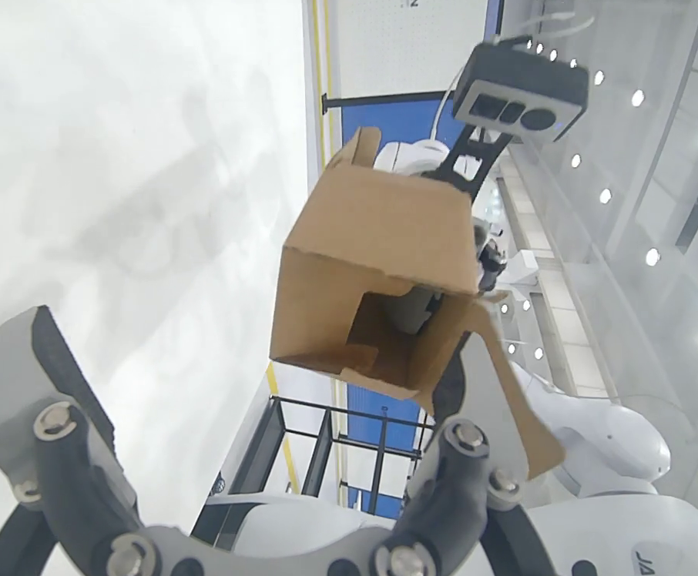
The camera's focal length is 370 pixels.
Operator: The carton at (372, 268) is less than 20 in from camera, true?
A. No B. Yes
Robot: B.
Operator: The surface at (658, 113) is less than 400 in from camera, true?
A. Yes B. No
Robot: A.
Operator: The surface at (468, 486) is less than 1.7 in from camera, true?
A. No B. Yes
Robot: A.
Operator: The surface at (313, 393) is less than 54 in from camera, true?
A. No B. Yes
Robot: A.
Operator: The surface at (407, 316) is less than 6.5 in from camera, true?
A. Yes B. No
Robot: B.
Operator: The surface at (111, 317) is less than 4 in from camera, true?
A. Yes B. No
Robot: B.
